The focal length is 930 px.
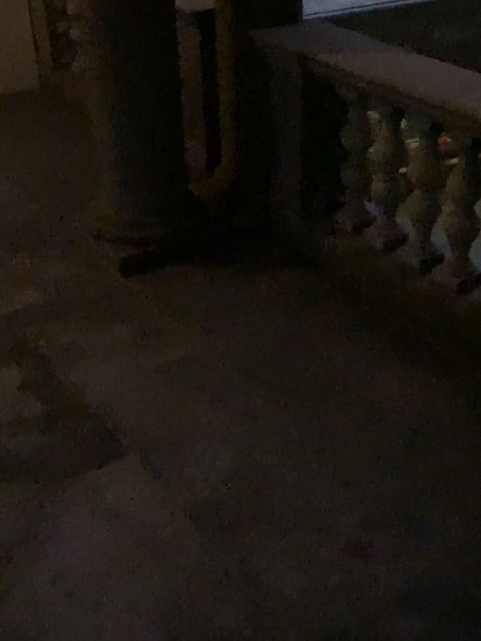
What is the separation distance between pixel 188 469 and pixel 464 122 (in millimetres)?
1547

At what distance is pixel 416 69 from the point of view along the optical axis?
3560mm

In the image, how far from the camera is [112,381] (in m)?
3.57

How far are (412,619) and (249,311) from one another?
1740 millimetres

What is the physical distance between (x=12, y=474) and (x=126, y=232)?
1571mm

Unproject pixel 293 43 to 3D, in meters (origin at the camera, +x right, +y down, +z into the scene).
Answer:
(0.23, -1.19, 3.96)

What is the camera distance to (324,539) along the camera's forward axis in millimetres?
2815

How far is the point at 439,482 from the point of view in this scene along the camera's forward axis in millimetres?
3004

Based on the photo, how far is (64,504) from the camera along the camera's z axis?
2992 millimetres

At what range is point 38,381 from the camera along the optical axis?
357 cm

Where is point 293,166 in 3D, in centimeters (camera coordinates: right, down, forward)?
(25, -72, 431)

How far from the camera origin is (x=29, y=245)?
4.58 meters

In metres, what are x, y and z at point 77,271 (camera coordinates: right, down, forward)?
(-0.74, -0.23, 4.33)

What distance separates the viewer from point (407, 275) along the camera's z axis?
12.6 feet

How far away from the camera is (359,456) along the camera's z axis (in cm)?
315
